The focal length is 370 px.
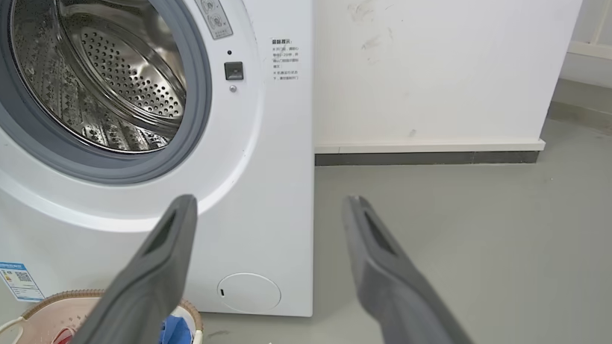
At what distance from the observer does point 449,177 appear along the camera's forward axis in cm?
113.4

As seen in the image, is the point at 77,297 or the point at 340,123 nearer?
the point at 77,297

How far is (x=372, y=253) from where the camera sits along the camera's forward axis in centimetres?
9.2

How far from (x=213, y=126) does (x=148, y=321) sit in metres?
0.444

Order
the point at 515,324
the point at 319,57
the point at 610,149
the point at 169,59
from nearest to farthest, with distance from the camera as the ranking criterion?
the point at 515,324 < the point at 169,59 < the point at 319,57 < the point at 610,149

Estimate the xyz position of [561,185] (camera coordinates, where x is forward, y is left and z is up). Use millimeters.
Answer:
(1094, -704, -38)

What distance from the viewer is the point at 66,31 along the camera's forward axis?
79.1 centimetres

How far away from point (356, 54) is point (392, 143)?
0.294 metres

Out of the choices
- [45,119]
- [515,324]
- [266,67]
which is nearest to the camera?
[266,67]

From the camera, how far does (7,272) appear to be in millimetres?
641

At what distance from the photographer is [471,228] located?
940 mm

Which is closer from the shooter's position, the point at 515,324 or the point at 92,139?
the point at 92,139

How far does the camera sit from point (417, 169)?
118.0 cm

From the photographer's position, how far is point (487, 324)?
2.335ft

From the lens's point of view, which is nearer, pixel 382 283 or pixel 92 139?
pixel 382 283

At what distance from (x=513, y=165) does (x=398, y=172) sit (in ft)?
1.134

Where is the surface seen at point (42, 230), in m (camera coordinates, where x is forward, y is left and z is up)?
(0.579, 0.452, -0.099)

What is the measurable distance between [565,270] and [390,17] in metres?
0.703

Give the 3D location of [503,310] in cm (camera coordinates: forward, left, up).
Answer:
(73.9, -37.7, -26.6)

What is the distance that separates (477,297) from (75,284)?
0.787 meters

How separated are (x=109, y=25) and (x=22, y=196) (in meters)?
0.443

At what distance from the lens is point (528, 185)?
3.594ft

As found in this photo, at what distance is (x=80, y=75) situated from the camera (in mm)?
822
